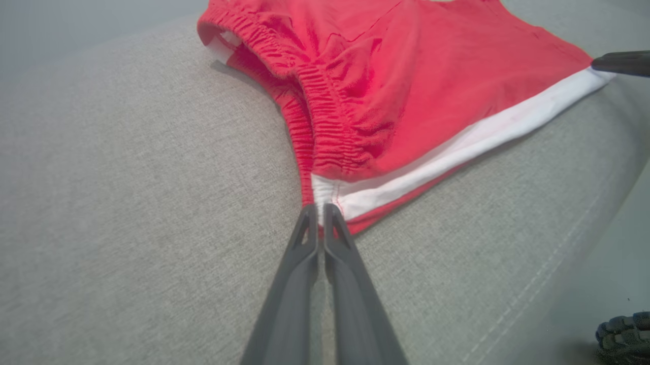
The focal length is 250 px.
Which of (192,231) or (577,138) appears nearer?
(192,231)

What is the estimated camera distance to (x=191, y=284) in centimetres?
10.5

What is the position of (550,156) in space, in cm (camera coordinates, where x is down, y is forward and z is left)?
(-2.4, 15.6, -14.5)

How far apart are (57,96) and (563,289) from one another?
355 mm

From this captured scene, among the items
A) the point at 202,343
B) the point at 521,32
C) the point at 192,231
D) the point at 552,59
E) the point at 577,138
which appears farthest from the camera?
the point at 521,32

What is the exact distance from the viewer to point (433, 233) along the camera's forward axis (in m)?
0.125

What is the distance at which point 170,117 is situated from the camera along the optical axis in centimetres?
15.9

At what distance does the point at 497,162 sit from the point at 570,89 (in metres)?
0.111

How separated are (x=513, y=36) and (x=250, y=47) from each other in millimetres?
244

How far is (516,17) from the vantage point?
25.3 cm

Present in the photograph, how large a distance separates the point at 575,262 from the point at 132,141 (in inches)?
10.07

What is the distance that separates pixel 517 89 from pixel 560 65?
0.081 meters

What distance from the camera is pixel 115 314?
97mm

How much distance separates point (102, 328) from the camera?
3.71 inches

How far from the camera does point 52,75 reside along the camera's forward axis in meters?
0.212

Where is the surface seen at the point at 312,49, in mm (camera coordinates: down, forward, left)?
(-94, 162, 8)

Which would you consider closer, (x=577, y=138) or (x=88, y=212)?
(x=88, y=212)

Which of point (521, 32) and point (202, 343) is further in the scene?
point (521, 32)

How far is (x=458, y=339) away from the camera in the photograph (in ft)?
0.339

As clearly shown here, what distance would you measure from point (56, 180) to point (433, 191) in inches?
8.20

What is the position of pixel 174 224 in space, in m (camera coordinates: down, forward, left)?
(0.015, 0.118, 0.072)

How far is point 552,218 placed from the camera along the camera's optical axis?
5.32 inches

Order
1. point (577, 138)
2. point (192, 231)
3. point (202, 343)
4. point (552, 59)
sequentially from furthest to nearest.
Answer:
point (552, 59)
point (577, 138)
point (192, 231)
point (202, 343)
